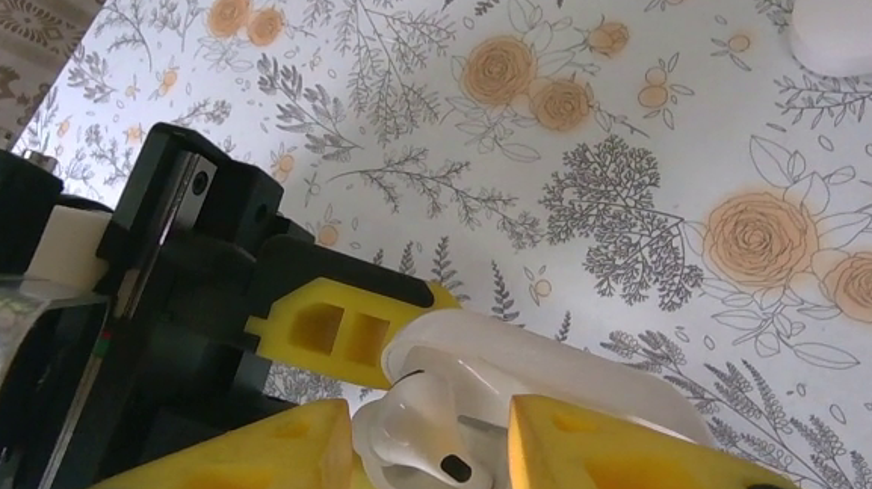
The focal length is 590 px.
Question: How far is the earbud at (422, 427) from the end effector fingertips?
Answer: 1.1cm

